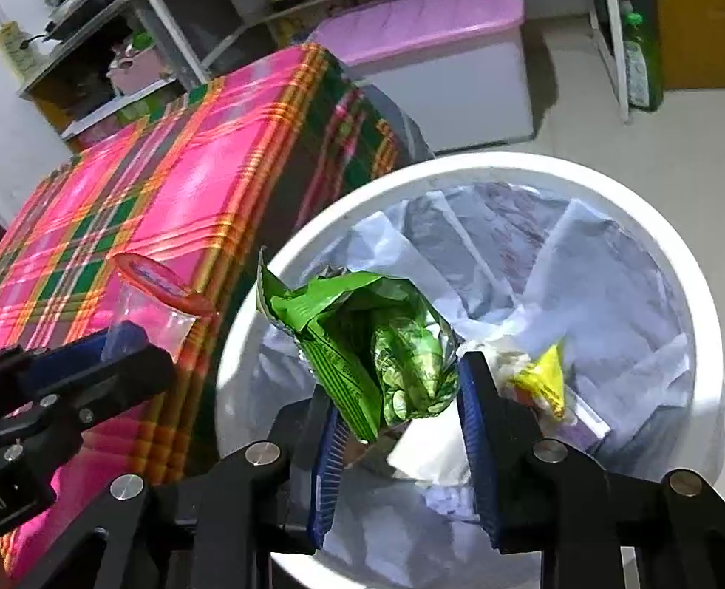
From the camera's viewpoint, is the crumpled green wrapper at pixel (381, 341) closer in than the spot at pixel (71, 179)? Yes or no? yes
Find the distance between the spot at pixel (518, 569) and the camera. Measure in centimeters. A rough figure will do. 15 cm
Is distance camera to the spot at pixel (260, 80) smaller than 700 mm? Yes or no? yes
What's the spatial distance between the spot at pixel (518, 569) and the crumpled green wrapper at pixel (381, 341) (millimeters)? 115 mm
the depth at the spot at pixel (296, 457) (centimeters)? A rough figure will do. 9 cm
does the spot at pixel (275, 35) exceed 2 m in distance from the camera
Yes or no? no
